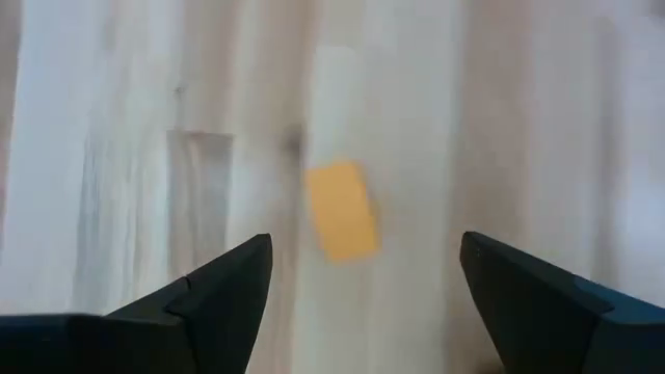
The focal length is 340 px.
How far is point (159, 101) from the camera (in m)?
0.203
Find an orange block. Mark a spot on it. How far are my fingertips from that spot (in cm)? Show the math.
Where the fingertips would meet: at (367, 249), depth ≈ 11.0 cm
Orange block: at (336, 186), depth ≈ 19.9 cm
Forward = object depth - fingertip depth = 19.9 - 11.0 = 8.9 cm
Right of the fingertips ≈ -1.0 cm
Down from the fingertips ≈ -2.1 cm
Total distance = sqrt(forward^2 + right^2 + down^2) = sqrt(8.9^2 + (-1.0)^2 + (-2.1)^2) = 9.2 cm
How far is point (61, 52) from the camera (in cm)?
20.2
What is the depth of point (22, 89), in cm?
20.1
